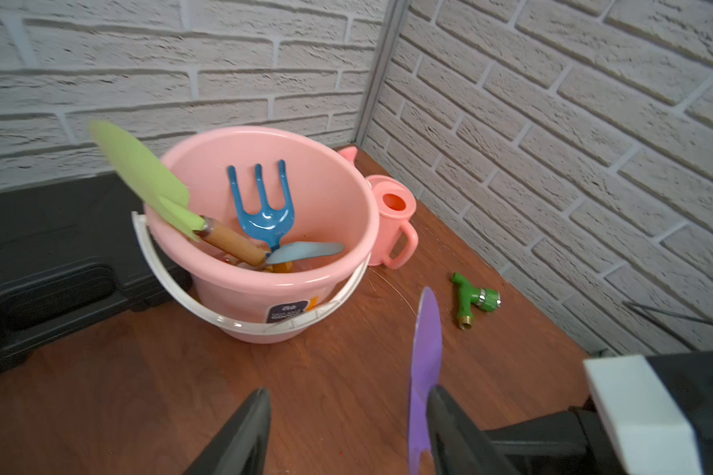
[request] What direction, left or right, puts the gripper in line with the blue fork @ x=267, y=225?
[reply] left
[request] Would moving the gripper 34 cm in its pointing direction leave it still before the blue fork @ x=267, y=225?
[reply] no
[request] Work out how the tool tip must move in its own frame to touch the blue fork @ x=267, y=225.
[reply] 10.9 cm to the left, 5.0 cm down, 25.9 cm forward
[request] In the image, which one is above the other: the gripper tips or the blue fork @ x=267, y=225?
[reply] the blue fork @ x=267, y=225
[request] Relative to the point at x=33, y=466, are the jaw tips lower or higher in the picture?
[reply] higher
